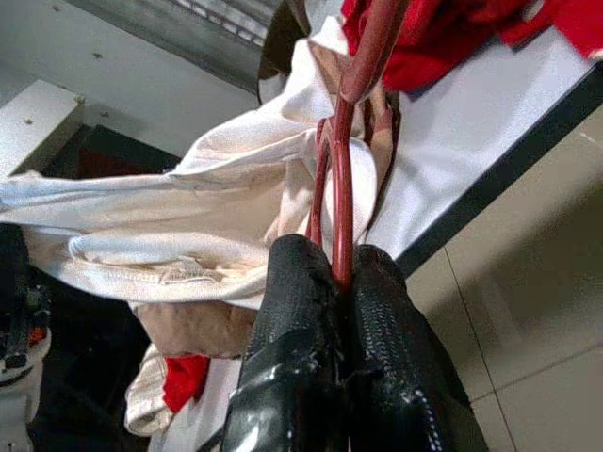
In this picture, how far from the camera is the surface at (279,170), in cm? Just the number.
30.3

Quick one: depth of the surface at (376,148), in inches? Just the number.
9.9

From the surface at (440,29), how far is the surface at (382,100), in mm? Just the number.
63

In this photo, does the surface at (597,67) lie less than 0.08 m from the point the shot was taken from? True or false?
false

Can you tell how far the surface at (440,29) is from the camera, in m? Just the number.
0.199

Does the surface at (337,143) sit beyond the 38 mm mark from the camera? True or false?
true

